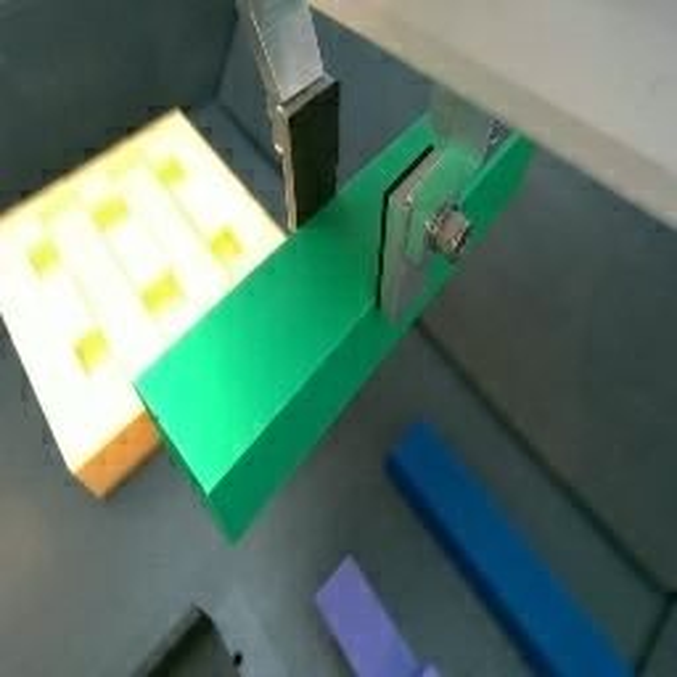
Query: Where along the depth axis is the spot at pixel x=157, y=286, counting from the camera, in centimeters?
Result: 37.2
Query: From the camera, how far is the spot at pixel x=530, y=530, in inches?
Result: 13.6
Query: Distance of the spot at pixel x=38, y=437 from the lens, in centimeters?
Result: 36.5
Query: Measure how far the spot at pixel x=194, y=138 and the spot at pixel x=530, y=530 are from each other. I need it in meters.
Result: 0.442
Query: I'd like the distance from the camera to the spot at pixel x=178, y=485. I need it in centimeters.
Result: 35.2
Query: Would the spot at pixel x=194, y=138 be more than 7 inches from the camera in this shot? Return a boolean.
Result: true
